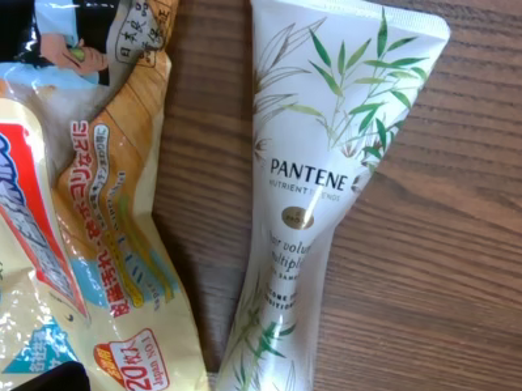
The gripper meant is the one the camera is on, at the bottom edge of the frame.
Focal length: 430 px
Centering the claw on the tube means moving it 0.016 metres to the right and 0.065 metres up.
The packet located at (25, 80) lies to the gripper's left.
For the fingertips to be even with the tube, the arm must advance 0.101 metres.
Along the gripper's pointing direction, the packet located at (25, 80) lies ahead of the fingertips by 0.071 metres.
